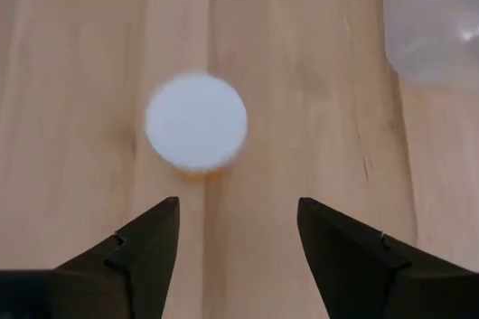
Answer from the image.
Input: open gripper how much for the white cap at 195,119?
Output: Maybe 1.6 inches.
